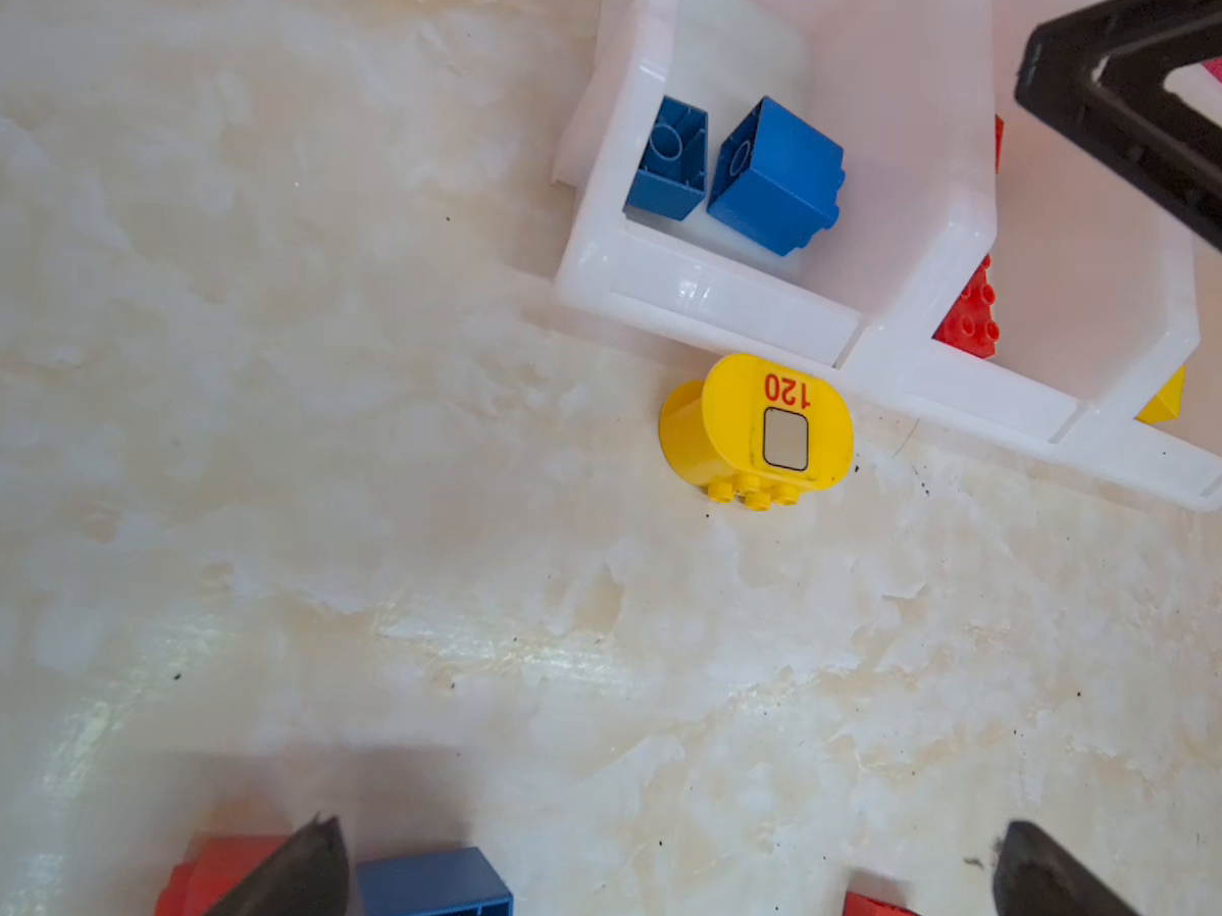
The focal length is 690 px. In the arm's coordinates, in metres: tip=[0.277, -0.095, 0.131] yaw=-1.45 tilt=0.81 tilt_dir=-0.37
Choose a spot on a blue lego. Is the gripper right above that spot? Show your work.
Blue lego: pixel (775, 193)
Where the gripper would land: (474, 739)
Offset right in the picture ≈ 0.091 m
Offset up in the picture ≈ 0.175 m
Picture right, in the arm's axes = (cos(yaw), sin(yaw)) = (cos(-1.45), sin(-1.45)) = (0.121, -0.993)
Picture up, in the arm's axes = (-sin(yaw), cos(yaw)) = (0.993, 0.121)
Move = offset right × picture right + offset up × picture up = 0.091 × (0.121, -0.993) + 0.175 × (0.993, 0.121) = (0.185, -0.069) m
Target = tip + move = (0.277, -0.095) + (0.185, -0.069) = (0.462, -0.164) m
Distance to move = √(0.185² + (-0.069)²) = 0.197 m
Lined up (within 0.02 m)? 0.197 ≥ 0.02, so no
